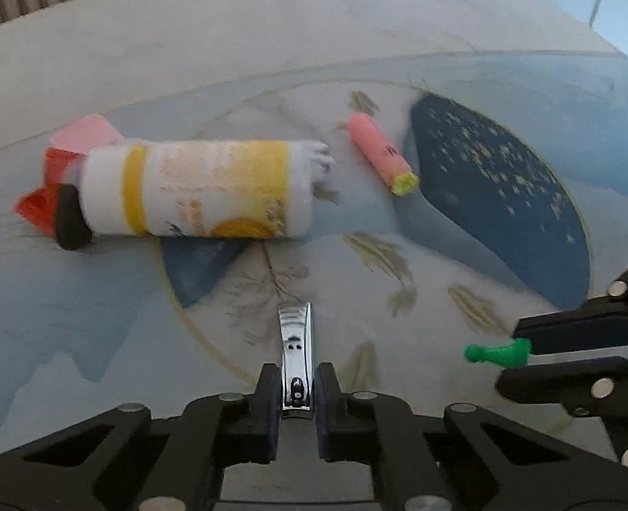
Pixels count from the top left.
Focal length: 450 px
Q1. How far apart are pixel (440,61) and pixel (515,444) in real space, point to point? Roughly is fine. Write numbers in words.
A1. thirty-four centimetres

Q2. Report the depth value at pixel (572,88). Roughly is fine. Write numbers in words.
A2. thirty-five centimetres

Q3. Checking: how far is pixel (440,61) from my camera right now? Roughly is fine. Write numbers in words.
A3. thirty-five centimetres

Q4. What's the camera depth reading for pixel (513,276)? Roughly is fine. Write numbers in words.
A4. twenty-one centimetres

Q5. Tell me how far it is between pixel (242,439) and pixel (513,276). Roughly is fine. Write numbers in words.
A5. seventeen centimetres

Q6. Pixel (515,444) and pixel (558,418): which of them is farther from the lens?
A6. pixel (558,418)

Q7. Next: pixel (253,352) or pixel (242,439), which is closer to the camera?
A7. pixel (242,439)

